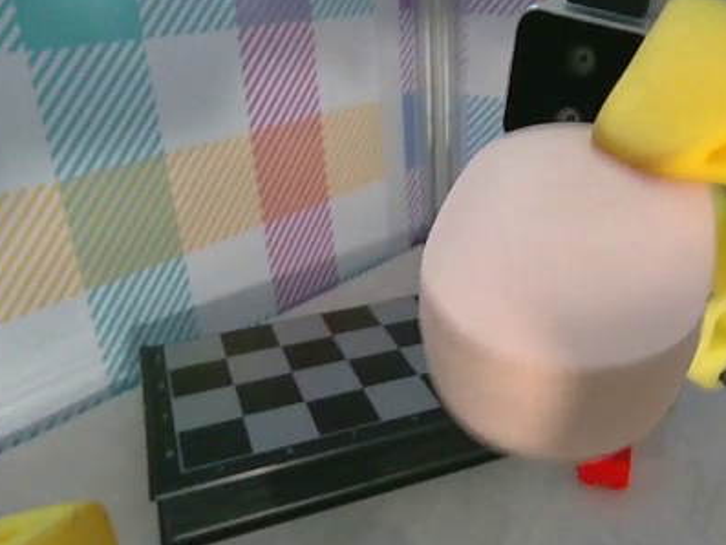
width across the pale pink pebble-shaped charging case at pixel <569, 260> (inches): 1.5
